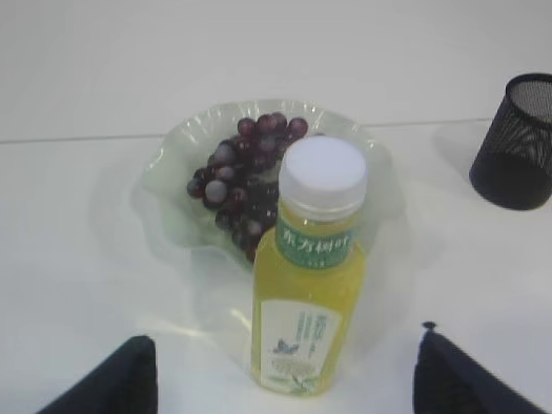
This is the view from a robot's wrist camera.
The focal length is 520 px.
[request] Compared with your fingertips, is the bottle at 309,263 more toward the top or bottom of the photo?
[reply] top
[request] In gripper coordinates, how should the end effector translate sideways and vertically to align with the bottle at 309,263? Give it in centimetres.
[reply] right: 1.4 centimetres; down: 3.4 centimetres
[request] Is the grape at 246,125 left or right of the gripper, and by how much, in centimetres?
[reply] left: 3.0 centimetres
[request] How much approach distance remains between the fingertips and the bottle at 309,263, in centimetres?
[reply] 13.8 centimetres
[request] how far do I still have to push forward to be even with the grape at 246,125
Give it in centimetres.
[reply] 36.3 centimetres
